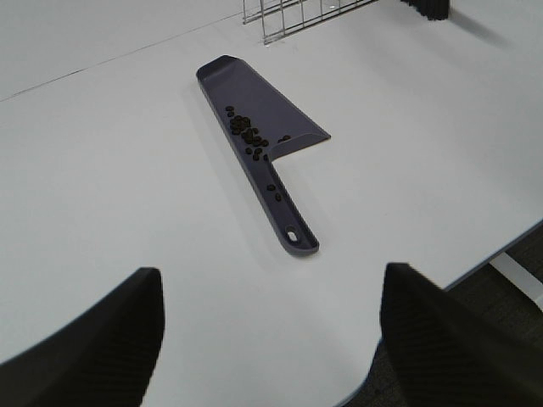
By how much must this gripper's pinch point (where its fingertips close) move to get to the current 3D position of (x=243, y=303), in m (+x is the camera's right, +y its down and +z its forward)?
(-0.024, 0.073, 0.250)

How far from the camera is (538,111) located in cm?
48.4

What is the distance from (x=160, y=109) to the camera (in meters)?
0.541

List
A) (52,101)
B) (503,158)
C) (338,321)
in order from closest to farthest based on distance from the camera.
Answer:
(338,321) → (503,158) → (52,101)

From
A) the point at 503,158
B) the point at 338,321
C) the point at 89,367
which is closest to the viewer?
the point at 89,367

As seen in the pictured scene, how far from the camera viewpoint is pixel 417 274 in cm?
10.9

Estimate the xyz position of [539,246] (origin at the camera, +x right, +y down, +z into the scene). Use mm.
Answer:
(755, 172, 1185)

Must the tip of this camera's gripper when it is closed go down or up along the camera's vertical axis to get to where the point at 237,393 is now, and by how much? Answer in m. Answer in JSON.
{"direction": "down", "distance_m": 0.130}

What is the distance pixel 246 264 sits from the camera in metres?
0.394

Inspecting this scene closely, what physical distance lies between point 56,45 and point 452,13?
1.960 ft

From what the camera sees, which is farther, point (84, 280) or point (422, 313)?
point (84, 280)

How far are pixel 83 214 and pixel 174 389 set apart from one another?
0.698ft

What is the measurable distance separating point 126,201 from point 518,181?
1.338 ft

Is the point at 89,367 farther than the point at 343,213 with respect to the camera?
No

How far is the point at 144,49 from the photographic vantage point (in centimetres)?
62.7

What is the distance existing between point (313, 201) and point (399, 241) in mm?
92

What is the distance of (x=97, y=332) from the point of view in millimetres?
82

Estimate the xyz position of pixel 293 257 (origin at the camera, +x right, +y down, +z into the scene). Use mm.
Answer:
(23, 68, 394)

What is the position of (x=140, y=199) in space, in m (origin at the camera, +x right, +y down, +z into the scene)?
(-0.140, 0.016, 0.454)

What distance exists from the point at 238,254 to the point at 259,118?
186mm

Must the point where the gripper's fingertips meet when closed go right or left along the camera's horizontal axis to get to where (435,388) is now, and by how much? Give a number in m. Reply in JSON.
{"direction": "right", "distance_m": 0.035}

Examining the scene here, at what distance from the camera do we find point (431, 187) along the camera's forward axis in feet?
1.414

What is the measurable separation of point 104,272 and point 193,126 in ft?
0.668

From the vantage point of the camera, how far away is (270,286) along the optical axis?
379 mm

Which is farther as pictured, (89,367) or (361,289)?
(361,289)

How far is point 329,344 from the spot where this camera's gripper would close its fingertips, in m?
0.247

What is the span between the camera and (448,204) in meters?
0.416
